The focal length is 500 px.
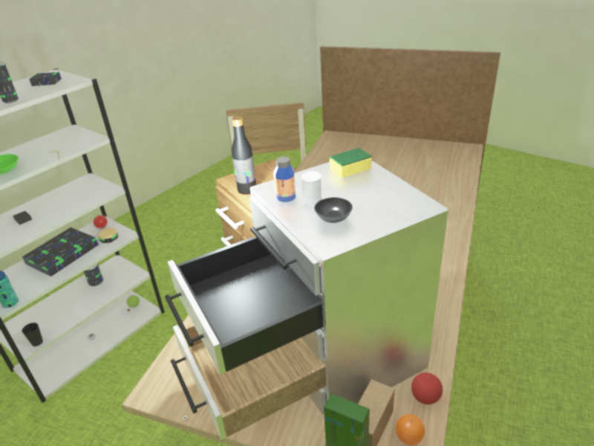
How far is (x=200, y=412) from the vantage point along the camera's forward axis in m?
1.275

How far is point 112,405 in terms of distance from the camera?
2164 mm

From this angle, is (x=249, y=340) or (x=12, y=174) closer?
(x=249, y=340)

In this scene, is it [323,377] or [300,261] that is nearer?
[300,261]

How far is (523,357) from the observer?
2234mm

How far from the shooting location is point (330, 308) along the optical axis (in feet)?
3.368

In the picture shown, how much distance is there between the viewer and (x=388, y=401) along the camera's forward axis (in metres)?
1.166

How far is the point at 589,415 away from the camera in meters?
1.980

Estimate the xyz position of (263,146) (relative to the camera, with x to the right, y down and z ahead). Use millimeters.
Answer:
(-185, -426, 2781)

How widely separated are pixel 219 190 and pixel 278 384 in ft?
2.100

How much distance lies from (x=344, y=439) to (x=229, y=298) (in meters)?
0.403

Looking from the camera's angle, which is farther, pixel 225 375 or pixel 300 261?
pixel 225 375

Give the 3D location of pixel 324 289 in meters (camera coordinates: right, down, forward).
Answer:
(0.054, 0.132, 0.990)

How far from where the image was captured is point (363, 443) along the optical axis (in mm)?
1069

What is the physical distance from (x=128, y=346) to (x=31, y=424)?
51.1 centimetres

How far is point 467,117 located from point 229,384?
1774 mm

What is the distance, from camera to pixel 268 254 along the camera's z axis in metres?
1.291

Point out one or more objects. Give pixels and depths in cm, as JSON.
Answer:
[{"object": "bottle", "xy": [242, 158], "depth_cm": 142.5}, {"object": "cylinder", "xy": [311, 188], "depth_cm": 108.4}, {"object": "sponge", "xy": [350, 162], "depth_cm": 119.3}, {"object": "bowl", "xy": [333, 209], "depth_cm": 108.3}]
